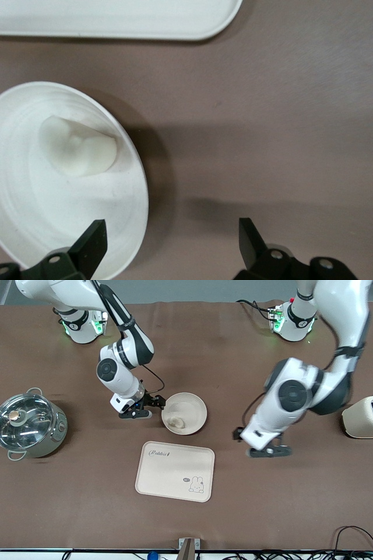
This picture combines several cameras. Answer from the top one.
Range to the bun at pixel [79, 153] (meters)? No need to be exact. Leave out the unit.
0.19
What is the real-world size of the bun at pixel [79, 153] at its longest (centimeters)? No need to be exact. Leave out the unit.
7
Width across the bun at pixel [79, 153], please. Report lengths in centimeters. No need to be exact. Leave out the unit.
4
